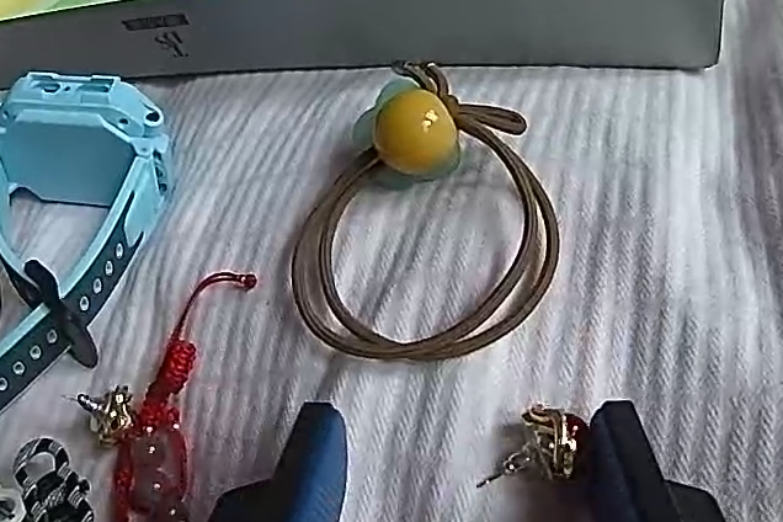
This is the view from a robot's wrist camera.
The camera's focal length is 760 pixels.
1. is the yellow bead thinner than 3 cm across
True or false?
true
2. Which sits further from the lens, the grey tray or the yellow bead?
the grey tray
3. Estimate how far the yellow bead @ [416, 129] lies from the grey tray @ [453, 19] in the physical scene.
5.2 cm
